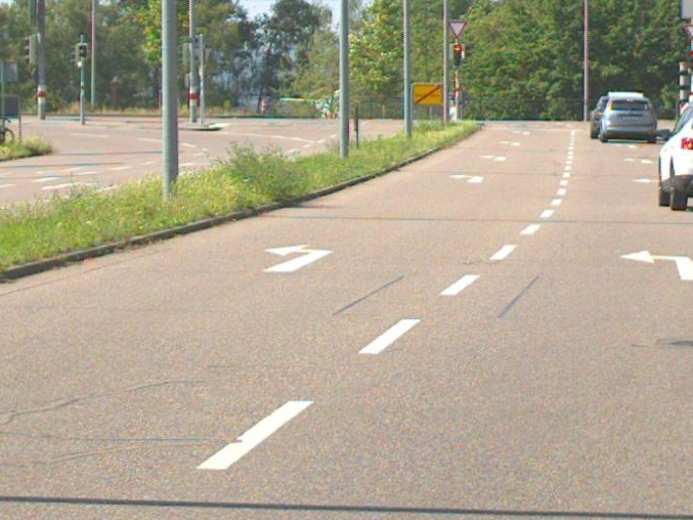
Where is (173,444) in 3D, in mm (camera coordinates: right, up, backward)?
(-730, -778, -14895)

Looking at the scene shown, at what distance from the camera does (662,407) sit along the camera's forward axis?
55.4 feet

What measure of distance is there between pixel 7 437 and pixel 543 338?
268 inches

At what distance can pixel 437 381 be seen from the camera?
1822 centimetres

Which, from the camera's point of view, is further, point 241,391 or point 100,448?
point 241,391

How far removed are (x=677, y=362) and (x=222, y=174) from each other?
81.7 ft

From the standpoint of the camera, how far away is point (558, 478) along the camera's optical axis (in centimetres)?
1396

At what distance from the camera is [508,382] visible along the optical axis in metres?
18.4

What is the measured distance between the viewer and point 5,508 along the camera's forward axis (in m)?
12.7

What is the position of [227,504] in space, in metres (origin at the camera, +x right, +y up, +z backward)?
(-0.43, -0.89, -12.84)

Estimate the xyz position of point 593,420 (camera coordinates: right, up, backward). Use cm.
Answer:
(114, -74, -1627)

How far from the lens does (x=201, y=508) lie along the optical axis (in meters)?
12.8

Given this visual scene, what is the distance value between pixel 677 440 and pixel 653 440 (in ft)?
0.35

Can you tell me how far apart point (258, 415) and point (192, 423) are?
56 centimetres

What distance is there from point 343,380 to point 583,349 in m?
2.82

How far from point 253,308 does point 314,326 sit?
1220 millimetres

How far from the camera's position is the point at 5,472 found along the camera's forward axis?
13794 millimetres

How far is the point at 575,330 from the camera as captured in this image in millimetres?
21939

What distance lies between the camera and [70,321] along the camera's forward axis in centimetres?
2201
